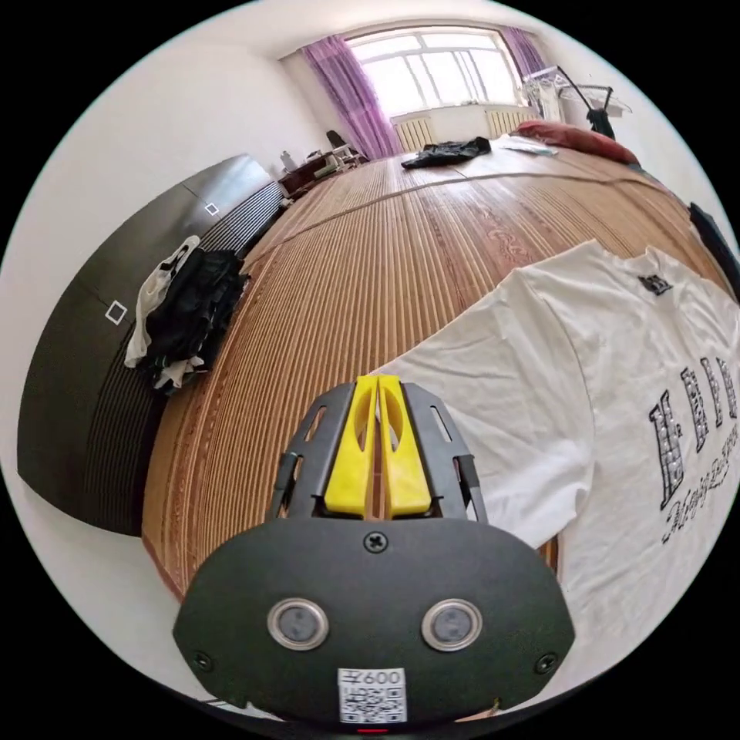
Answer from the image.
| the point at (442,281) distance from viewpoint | 374 millimetres |
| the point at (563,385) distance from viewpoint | 222 millimetres |
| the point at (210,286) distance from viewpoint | 468 millimetres |
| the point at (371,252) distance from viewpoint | 501 millimetres |
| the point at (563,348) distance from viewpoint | 240 millimetres |
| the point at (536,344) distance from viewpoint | 259 millimetres |
